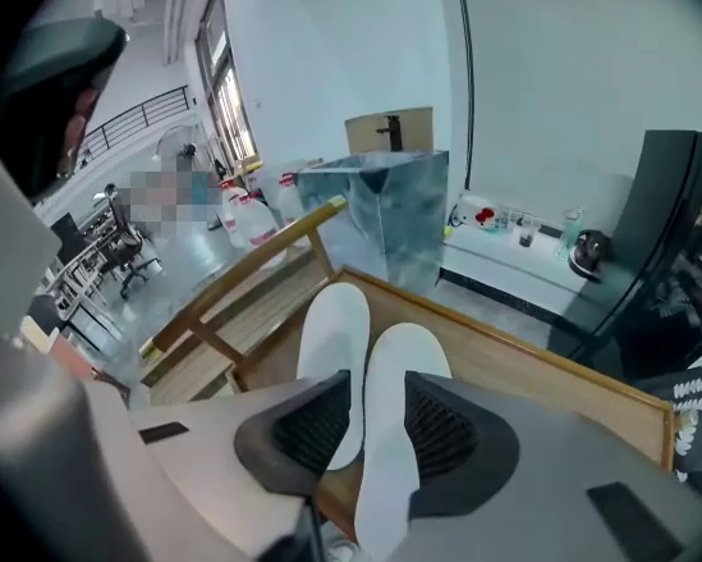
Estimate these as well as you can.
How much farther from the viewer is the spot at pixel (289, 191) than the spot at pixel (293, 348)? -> About 990 mm.
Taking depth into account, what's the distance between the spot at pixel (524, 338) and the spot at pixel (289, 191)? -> It comes to 1749 mm.
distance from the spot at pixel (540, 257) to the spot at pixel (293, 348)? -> I get 1079 mm.
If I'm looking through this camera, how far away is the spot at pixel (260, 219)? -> The depth is 1232 mm.
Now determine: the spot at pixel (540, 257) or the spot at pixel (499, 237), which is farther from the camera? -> The spot at pixel (499, 237) is further away.
